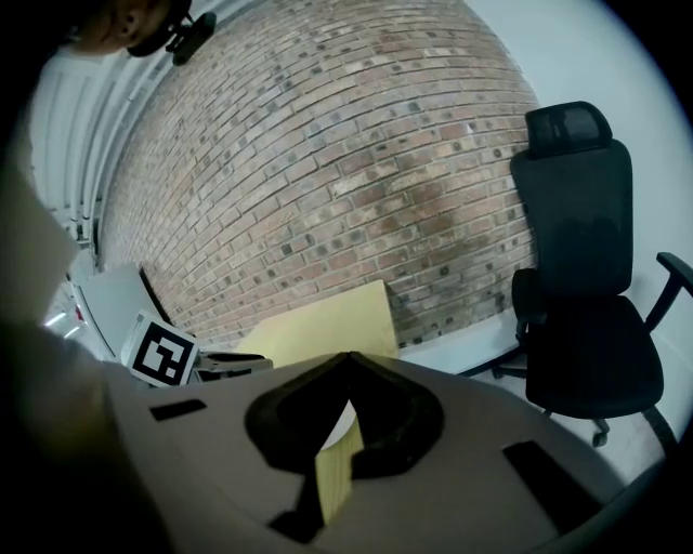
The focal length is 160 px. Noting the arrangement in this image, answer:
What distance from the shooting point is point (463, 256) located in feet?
1.80

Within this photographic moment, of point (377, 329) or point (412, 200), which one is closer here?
point (377, 329)

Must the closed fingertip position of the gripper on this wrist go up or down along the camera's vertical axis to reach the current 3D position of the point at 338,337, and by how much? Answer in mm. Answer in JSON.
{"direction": "down", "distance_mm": 110}

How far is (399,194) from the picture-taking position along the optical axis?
19.86 inches

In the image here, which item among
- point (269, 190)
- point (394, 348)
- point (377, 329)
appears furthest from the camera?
point (269, 190)

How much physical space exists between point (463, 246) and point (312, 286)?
61.3 cm

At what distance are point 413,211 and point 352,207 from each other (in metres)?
0.21

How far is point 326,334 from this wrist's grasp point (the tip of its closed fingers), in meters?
0.33

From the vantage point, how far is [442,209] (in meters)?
0.50

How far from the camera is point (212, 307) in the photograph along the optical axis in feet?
2.53

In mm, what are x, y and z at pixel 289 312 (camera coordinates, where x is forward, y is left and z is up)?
(688, 262, -183)

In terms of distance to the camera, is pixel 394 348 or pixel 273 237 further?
pixel 273 237

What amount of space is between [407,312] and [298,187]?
0.65m

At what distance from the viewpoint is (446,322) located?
2.140 ft

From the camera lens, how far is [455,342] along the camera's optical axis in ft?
2.14

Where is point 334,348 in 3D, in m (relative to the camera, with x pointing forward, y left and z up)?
(0.346, 0.033, -0.177)

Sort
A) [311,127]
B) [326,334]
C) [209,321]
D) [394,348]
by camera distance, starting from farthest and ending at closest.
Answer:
[209,321] > [311,127] > [326,334] > [394,348]

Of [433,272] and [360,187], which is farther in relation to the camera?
[433,272]

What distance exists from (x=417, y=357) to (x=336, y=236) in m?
0.67

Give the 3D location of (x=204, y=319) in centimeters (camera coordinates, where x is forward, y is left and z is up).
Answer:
(82.1, 92.7, -31.4)

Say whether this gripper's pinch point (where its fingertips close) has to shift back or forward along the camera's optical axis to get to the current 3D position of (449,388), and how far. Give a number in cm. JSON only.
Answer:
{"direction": "back", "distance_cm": 5.3}

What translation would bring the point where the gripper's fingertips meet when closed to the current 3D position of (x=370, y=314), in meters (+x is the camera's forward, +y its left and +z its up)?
(0.309, -0.065, -0.061)

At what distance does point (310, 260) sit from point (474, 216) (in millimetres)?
641

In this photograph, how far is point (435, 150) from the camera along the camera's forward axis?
0.44 metres

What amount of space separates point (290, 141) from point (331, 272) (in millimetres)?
509

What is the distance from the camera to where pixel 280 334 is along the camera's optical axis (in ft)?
1.68

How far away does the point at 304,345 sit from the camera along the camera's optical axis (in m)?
0.40
